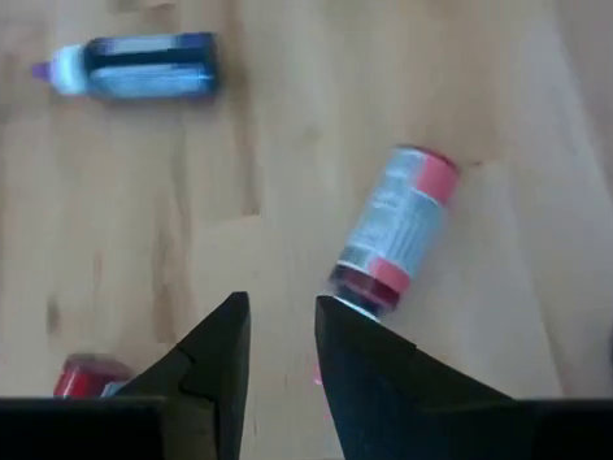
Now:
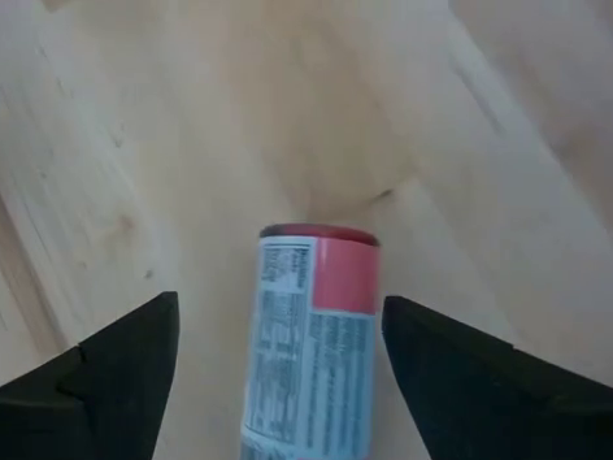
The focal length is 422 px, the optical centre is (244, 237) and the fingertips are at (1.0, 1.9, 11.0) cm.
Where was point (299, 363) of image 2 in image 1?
[394, 212]
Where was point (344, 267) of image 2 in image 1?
[433, 173]
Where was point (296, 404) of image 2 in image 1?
[386, 232]
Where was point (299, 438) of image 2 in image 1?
[383, 247]
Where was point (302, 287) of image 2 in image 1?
[408, 176]
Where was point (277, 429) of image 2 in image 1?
[370, 239]
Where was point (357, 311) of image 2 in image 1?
[434, 198]
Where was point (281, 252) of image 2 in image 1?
[401, 156]
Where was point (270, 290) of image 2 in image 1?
[389, 174]
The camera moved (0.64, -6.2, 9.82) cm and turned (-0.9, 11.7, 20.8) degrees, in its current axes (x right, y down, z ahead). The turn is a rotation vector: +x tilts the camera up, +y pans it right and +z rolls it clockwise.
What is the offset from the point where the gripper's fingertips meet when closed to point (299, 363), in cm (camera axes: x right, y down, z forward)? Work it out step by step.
Match in image 1: (394, 212)
Lens distortion: small
Corrected for the turn = (394, 212) rotated by (0.9, -11.7, -20.8) degrees = (286, 172)
Shift in y = 172 - 363 = -191 px
Pixels from centre = 172 - 237 = -65 px
Depth = (focal length · move down - pixels from centre · move ahead) / shift = (422 · (-6.2) - (-65) · 9.82) / (-191) = (-2616.4 - (-638.3)) / (-191) = -1978.1 / (-191) = 10.4 cm
Right of the camera = (x - centre x) · depth / focal length = (299 - 244) · 10.4 / 422 = 1.4 cm
Down from the camera = (y - centre y) · depth / focal length = (363 - 237) · 10.4 / 422 = 3.1 cm
Offset = (right, down, depth) - fingertips = (1.4, 3.1, 10.4) - (1.0, 1.9, 11.0) = (0.4, 1.2, -0.6) cm
Between the fingers? yes
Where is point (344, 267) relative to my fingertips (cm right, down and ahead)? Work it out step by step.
Match in image 1: (433, 173)
Lens distortion: small
Corrected for the turn = (433, 173) rotated by (0.9, -11.7, -20.8) degrees = (306, 126)
Shift in y = 126 - 267 = -141 px
Pixels from centre = 126 - 237 = -111 px
Depth = (focal length · move down - pixels from centre · move ahead) / shift = (422 · (-6.2) - (-111) · 9.82) / (-141) = (-2616.4 - (-1090.02)) / (-141) = -1526.38 / (-141) = 10.8 cm
Right of the camera = (x - centre x) · depth / focal length = (344 - 244) · 10.8 / 422 = 2.6 cm
Down from the camera = (y - centre y) · depth / focal length = (267 - 237) · 10.8 / 422 = 0.8 cm
Offset = (right, down, depth) - fingertips = (2.6, 0.8, 10.8) - (1.0, 1.9, 11.0) = (1.6, -1.1, -0.2) cm
Between the fingers? maybe
